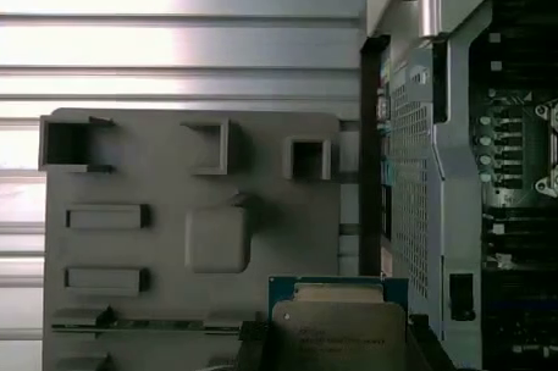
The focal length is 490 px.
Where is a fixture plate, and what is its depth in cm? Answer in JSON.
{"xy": [189, 242], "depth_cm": 22.3}
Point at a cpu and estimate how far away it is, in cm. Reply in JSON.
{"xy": [336, 358], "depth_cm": 15.0}
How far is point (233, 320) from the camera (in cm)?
35.0
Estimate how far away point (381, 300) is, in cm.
15.1
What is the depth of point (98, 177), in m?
0.36
